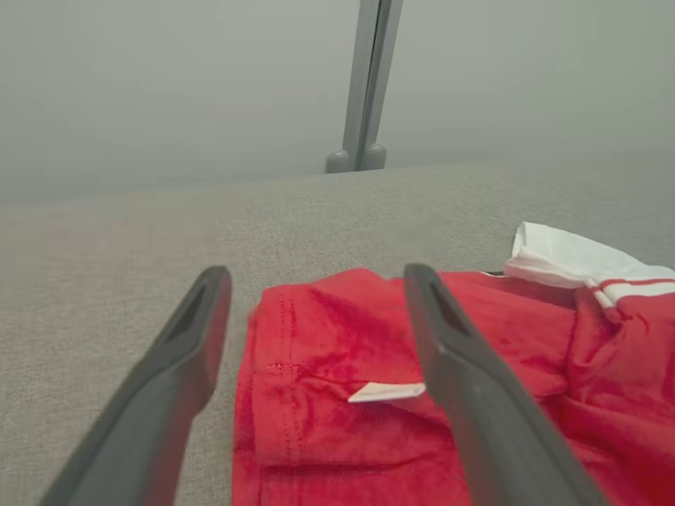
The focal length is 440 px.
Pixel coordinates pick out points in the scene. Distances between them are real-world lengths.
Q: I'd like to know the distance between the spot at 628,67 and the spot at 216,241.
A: about 34.4 inches
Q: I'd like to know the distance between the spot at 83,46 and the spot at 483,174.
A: about 19.5 inches
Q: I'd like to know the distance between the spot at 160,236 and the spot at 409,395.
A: about 8.9 inches
